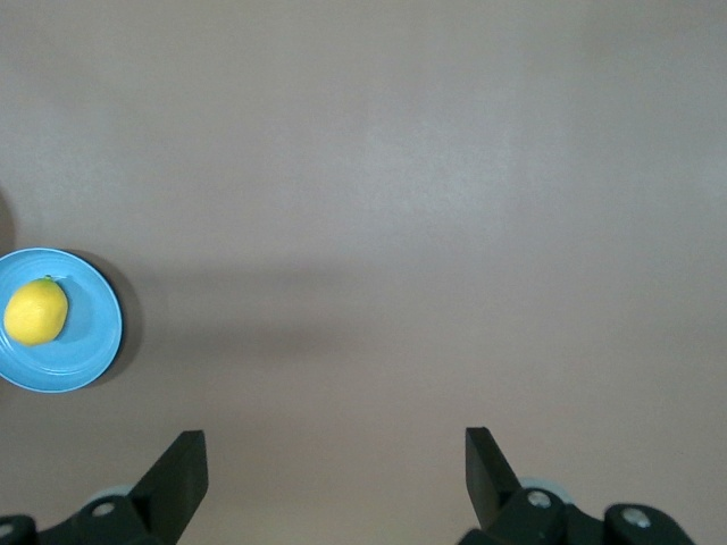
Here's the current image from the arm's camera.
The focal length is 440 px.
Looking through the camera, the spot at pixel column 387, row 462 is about 638 mm away.
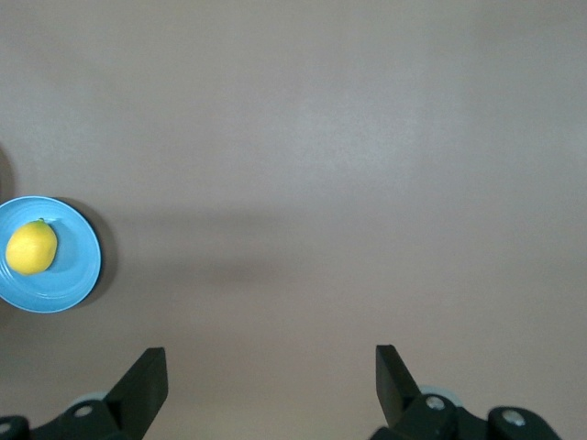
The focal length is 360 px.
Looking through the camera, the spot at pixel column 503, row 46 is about 569 mm away.
